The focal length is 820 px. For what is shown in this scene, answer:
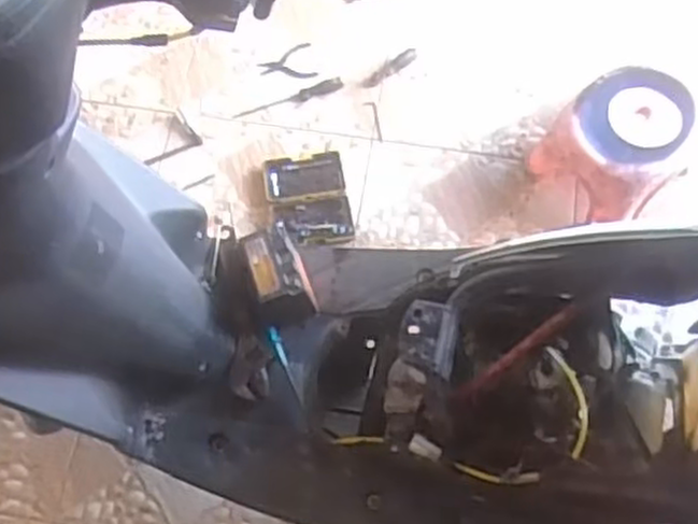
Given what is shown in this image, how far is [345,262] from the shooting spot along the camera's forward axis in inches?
48.17

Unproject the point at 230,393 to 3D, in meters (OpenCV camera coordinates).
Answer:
(-0.168, 0.186, 1.162)

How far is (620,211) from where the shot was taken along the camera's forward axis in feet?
4.730

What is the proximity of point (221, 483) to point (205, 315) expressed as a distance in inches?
9.57

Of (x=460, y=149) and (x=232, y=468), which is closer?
(x=232, y=468)

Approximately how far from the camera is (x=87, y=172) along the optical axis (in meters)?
0.900

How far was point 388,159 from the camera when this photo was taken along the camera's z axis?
158.2 centimetres

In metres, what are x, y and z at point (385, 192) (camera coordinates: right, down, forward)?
(0.069, -0.132, 1.555)

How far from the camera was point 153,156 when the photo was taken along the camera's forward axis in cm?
158.3

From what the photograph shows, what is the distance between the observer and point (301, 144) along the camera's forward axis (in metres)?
1.585

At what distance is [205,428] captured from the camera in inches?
45.68

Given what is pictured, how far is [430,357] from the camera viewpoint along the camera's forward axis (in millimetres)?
895

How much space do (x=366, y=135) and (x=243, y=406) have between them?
0.648 meters

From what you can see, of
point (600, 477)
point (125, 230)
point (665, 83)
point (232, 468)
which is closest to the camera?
point (600, 477)

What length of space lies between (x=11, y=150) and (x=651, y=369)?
796 mm

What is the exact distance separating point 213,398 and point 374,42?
85.6 centimetres

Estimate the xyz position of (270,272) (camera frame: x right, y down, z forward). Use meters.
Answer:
(-0.107, 0.015, 1.118)

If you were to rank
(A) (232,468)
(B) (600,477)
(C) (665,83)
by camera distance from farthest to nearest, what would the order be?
(C) (665,83) > (A) (232,468) > (B) (600,477)

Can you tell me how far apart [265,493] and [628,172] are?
813 mm

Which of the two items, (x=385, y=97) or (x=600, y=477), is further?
(x=385, y=97)

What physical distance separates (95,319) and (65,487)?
0.527 m

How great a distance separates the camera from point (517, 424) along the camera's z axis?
3.121 ft

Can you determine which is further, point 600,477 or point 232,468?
point 232,468
